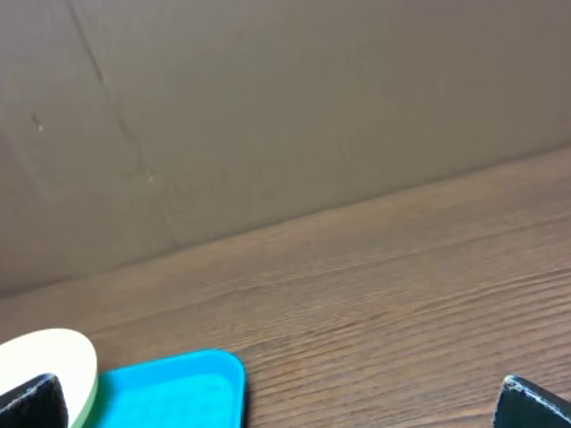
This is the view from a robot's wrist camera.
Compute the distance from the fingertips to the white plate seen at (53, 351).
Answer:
40.8 centimeters.
